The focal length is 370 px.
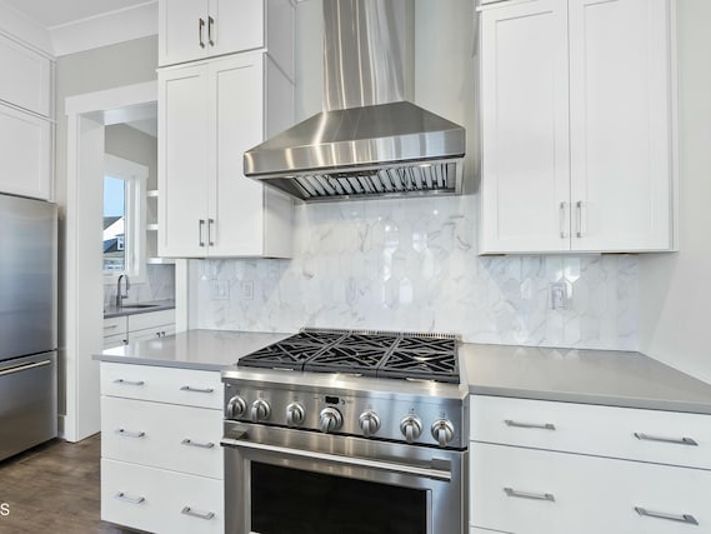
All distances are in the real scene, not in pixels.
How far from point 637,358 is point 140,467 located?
91.2 inches

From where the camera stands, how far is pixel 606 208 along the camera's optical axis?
57.2 inches

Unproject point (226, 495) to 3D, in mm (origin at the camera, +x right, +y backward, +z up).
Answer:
(-531, -1562, -947)

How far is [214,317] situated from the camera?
2455mm

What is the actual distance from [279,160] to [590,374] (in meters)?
1.52

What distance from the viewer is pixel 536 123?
152 centimetres

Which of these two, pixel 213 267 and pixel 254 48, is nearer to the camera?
pixel 254 48

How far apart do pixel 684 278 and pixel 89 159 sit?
152 inches

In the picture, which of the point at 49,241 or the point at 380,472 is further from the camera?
the point at 49,241

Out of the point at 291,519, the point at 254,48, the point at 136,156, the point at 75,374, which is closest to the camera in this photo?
the point at 291,519

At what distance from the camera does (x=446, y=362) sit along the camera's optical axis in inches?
59.2

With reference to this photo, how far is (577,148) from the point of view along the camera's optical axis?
4.84 ft

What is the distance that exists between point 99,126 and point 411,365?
3194 millimetres

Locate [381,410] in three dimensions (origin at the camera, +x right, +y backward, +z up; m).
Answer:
(0.10, -1.33, -0.51)

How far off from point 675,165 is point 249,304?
7.32 feet

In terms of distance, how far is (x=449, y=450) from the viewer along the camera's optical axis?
127 cm

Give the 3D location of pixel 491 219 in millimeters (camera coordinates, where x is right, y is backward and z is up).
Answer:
(587, -1581, 204)

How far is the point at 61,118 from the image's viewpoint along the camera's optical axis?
3.00 meters

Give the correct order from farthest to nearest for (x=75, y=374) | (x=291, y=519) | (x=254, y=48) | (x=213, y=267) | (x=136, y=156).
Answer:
(x=136, y=156) → (x=75, y=374) → (x=213, y=267) → (x=254, y=48) → (x=291, y=519)

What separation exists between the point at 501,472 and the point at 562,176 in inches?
45.4

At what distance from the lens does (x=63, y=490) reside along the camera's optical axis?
2.31 meters

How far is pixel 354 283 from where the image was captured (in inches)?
85.3

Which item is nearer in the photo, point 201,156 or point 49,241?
point 201,156
